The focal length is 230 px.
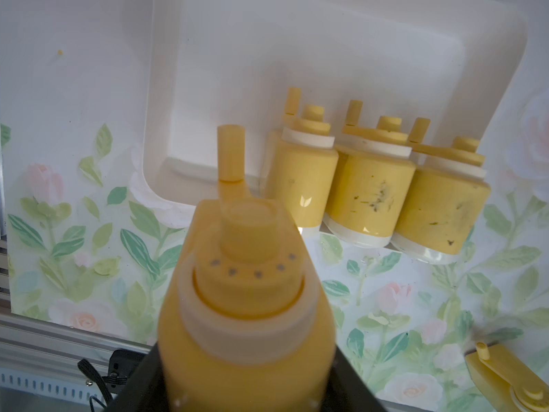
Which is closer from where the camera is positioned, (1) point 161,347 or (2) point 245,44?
(1) point 161,347

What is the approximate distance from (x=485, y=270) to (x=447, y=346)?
0.11 meters

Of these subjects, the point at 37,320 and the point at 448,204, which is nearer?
the point at 448,204

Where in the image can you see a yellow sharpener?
(245, 321)

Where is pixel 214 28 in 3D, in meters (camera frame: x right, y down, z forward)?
(-0.053, -0.145, 0.193)

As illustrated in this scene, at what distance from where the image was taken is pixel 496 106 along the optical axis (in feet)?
0.66

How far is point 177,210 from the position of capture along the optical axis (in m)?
0.24

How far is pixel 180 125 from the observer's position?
0.21 meters

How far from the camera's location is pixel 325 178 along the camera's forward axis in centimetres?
15.8

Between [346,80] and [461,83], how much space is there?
0.10 m

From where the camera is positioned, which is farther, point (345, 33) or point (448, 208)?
point (345, 33)

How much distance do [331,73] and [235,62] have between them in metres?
0.09

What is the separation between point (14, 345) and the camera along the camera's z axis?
0.28m

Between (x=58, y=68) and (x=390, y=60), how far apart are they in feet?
1.00

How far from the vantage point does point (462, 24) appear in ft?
0.71

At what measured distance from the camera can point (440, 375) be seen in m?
0.36

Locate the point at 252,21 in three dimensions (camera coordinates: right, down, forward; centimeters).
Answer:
(-2.0, -14.9, 19.5)

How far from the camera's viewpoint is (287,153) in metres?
0.15
